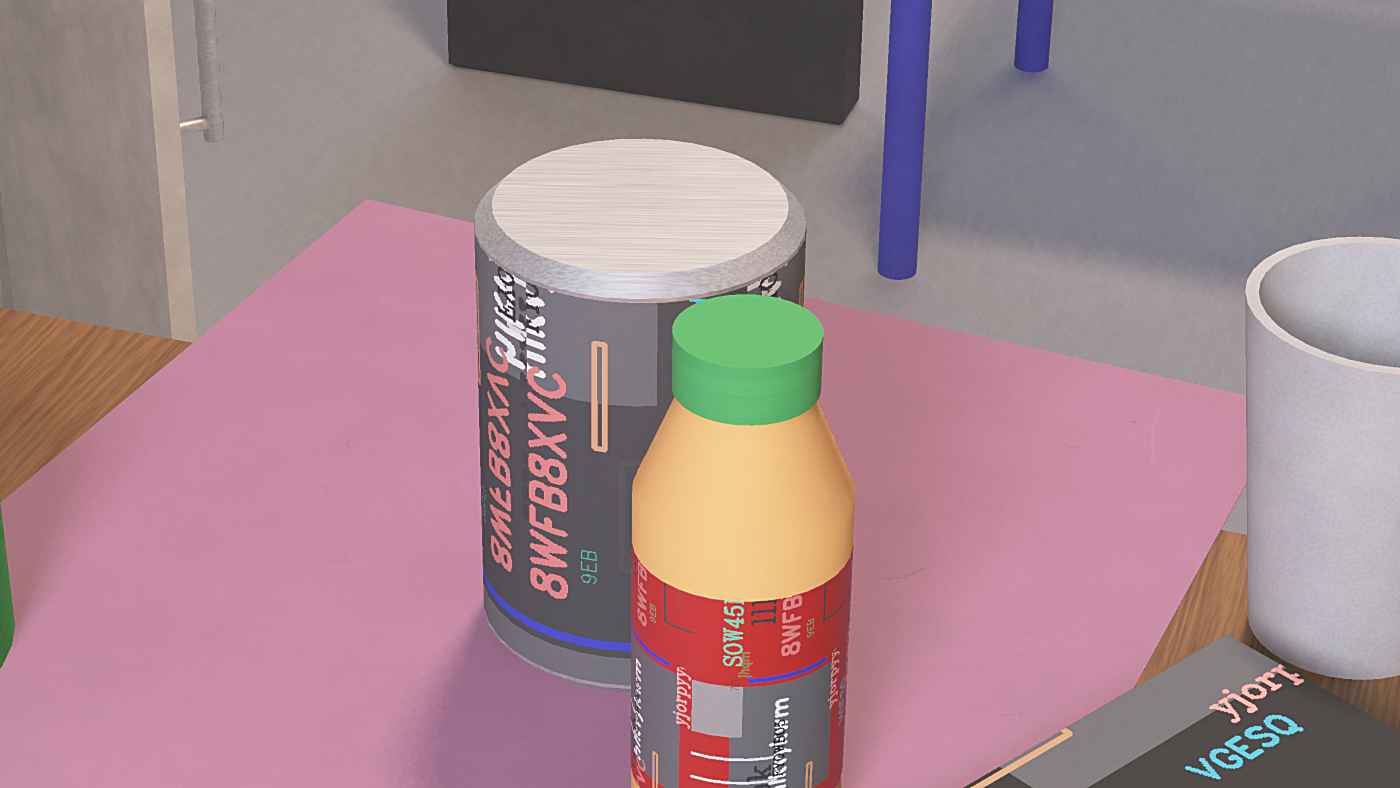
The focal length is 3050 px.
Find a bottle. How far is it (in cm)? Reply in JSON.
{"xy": [741, 560], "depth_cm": 60.5}
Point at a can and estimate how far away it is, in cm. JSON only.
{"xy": [598, 367], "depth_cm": 65.8}
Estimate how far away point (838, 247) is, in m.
2.203
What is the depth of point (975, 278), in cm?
216.5
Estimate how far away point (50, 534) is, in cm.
75.9
